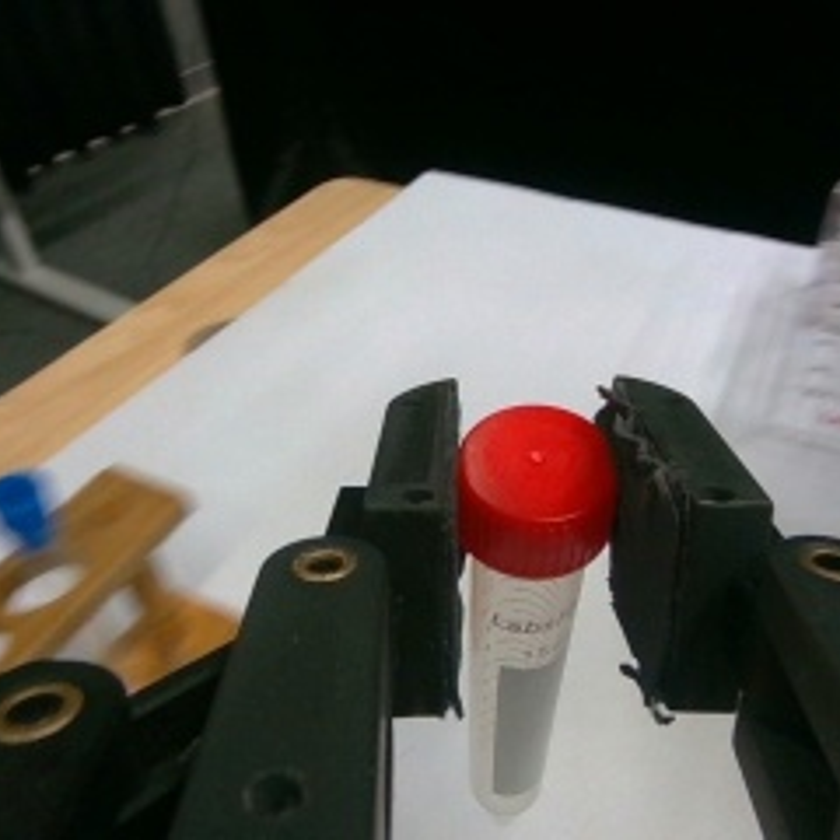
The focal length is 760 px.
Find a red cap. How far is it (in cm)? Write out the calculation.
Pixel: (537, 477)
Opposite edges: (537, 407), (537, 575)
Size in pixels = 575 − 407 = 168 px
Physical size ≈ 2.2 cm
Distance from the camera = focal length × physical size / size in pixels = 760 × 2.2 / 168 = 10.0 cm
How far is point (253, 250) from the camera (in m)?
0.590
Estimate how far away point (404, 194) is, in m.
0.613
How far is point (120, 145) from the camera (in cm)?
232.2
